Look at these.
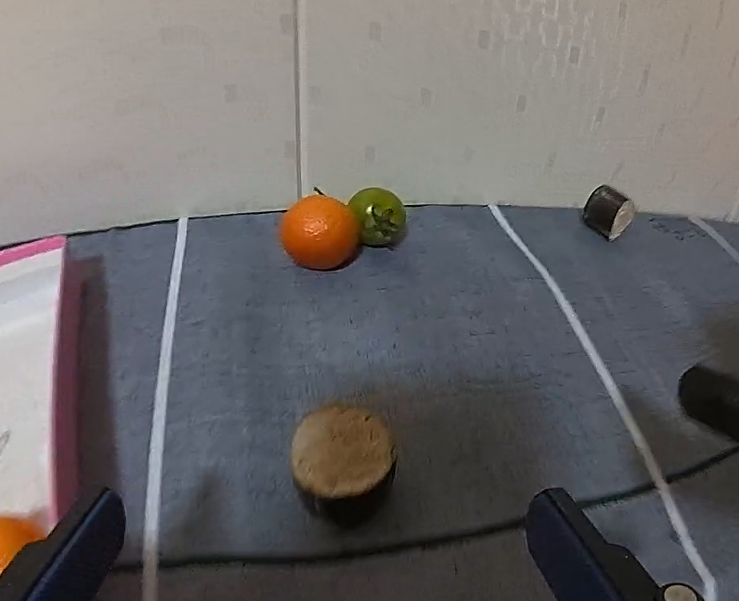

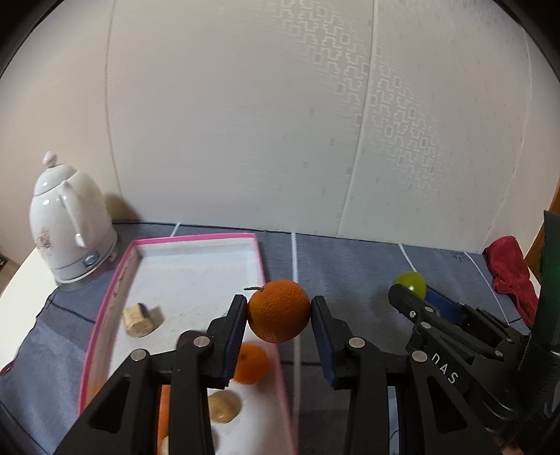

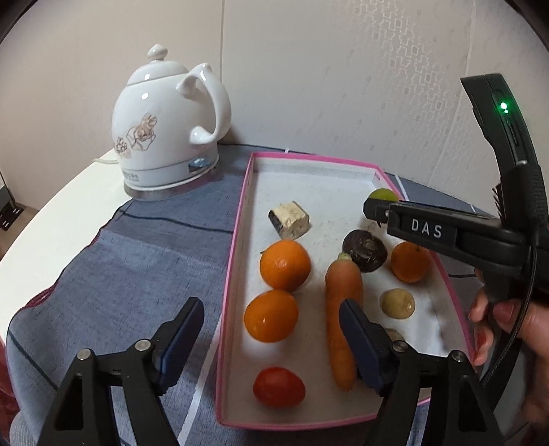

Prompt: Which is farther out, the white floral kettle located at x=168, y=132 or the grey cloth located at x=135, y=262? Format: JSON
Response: {"value": "white floral kettle"}

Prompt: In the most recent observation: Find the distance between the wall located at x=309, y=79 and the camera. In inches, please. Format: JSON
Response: {"value_in": 11.1}

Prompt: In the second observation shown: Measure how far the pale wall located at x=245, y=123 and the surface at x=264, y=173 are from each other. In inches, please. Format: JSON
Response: {"value_in": 3.0}

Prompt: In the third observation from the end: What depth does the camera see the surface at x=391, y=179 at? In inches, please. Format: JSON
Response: {"value_in": 11.7}

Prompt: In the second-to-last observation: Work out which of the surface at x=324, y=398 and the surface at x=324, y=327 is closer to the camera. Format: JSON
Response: {"value": "surface at x=324, y=327"}

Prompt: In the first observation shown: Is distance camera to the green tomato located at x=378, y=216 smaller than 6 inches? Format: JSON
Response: {"value": false}

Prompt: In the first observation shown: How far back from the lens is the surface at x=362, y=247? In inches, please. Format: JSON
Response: {"value_in": 10.7}

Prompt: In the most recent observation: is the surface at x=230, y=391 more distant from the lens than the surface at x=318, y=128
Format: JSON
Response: {"value": false}

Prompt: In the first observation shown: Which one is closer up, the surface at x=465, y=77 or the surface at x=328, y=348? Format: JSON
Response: {"value": "surface at x=328, y=348"}

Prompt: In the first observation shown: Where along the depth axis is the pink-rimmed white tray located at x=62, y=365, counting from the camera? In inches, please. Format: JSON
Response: {"value_in": 6.5}

